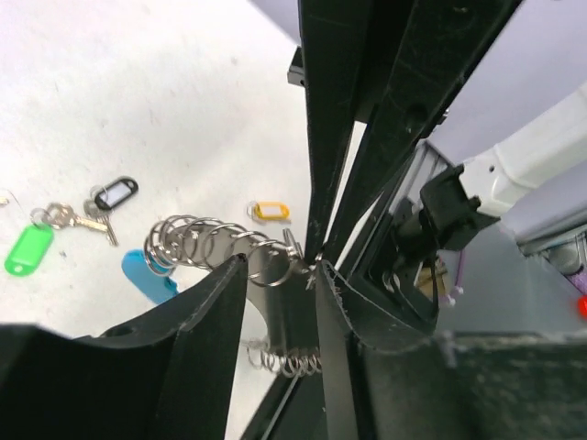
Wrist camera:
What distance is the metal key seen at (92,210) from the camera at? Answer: 34.2 centimetres
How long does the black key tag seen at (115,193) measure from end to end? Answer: 4.6 centimetres
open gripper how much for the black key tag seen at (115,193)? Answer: 2.4 centimetres
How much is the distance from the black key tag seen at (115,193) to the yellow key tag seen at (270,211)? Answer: 17.5 centimetres
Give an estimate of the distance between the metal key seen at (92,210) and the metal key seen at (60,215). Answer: 2.6 centimetres
